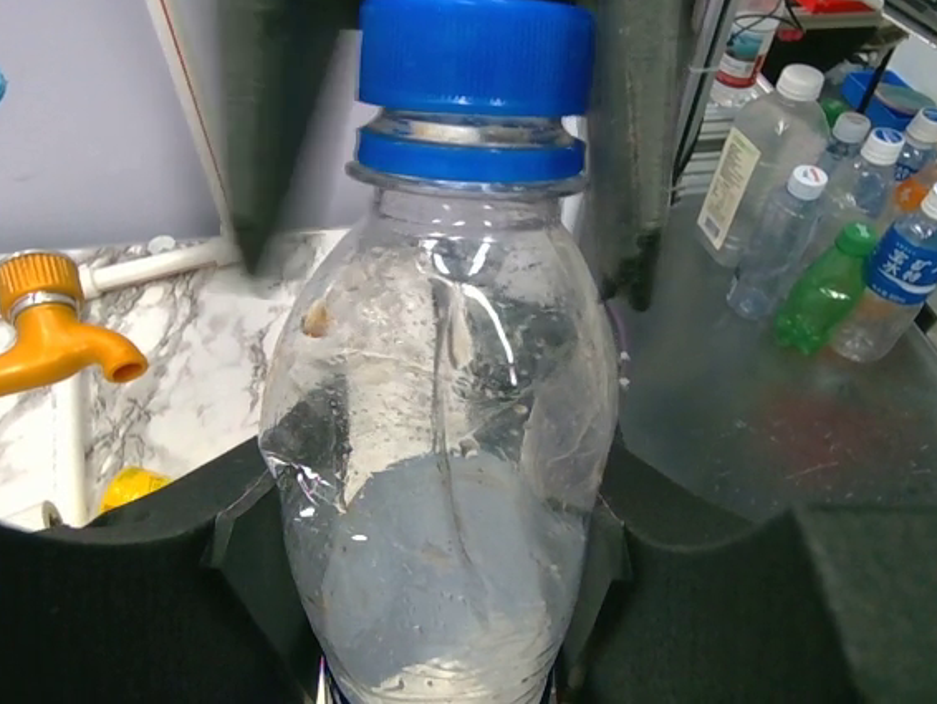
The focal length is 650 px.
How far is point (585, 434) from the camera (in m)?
0.085
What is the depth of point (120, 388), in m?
0.647
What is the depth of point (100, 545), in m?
0.051
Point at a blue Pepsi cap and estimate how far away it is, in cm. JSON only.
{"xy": [441, 50], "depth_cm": 7.1}
